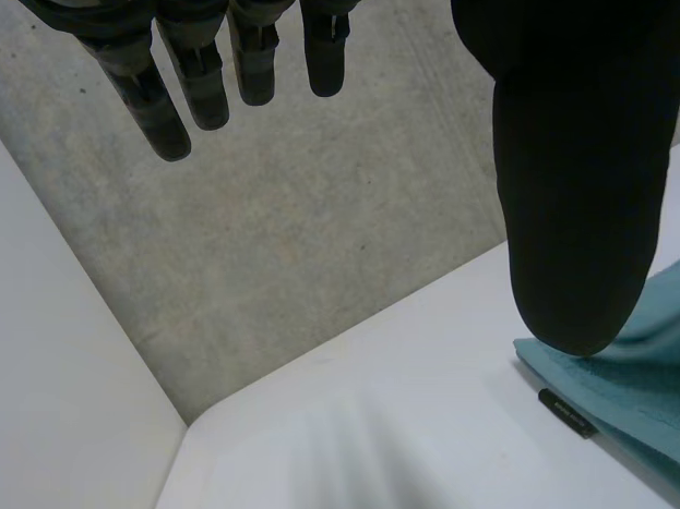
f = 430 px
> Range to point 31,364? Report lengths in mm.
approximately 401 mm
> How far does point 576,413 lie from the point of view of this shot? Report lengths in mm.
approximately 281 mm
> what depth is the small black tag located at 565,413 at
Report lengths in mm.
approximately 287 mm
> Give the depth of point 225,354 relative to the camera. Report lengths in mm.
approximately 636 mm
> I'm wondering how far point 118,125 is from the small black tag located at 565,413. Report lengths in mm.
approximately 609 mm
